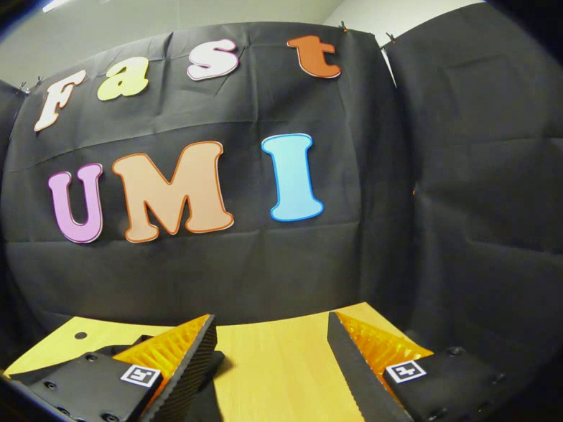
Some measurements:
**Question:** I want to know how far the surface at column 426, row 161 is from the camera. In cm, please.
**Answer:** about 72.9 cm

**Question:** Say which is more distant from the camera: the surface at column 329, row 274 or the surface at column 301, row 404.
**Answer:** the surface at column 329, row 274

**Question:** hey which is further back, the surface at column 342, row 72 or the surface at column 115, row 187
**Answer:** the surface at column 342, row 72

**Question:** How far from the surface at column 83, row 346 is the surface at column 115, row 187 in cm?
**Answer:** about 58.2 cm

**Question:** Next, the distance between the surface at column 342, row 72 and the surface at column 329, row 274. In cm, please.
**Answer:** about 83.5 cm

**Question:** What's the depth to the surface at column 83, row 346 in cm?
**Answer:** about 38.7 cm

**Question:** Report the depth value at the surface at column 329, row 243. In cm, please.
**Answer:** about 70.7 cm

